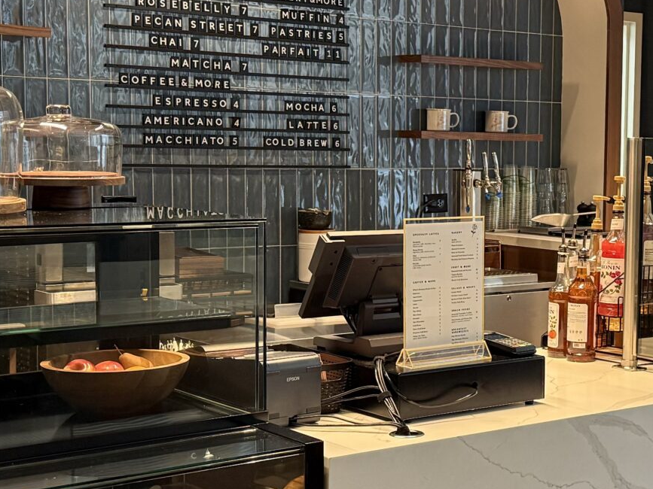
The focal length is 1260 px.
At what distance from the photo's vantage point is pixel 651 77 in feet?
27.0

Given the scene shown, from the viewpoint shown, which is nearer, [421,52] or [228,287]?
[228,287]

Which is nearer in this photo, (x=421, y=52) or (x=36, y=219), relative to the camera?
(x=36, y=219)

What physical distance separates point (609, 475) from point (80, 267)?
1.39 meters

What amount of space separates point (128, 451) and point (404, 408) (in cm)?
68

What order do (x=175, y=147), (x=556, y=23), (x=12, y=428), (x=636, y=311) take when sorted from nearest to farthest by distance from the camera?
(x=12, y=428) → (x=636, y=311) → (x=175, y=147) → (x=556, y=23)

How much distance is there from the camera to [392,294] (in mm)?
3123

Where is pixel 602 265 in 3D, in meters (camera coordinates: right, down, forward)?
(0.82, 0.06, 3.70)

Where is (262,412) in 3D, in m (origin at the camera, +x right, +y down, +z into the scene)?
(-0.13, 0.35, 2.70)

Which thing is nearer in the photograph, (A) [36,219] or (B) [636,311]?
(A) [36,219]

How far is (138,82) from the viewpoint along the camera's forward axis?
598 cm

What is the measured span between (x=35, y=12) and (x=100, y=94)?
45 cm

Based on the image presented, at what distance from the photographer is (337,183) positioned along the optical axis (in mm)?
6607

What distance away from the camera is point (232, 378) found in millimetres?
2652

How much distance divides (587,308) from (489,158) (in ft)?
11.4

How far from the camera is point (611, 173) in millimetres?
6929

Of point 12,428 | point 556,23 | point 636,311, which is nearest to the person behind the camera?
point 12,428

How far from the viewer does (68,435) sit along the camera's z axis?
2.44m

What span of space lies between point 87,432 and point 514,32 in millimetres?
5135

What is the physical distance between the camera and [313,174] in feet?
21.4

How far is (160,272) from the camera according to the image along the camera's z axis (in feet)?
8.28

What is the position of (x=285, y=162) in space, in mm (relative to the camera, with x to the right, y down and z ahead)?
(-193, -414, 6434)

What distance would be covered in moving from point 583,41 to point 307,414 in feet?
15.6
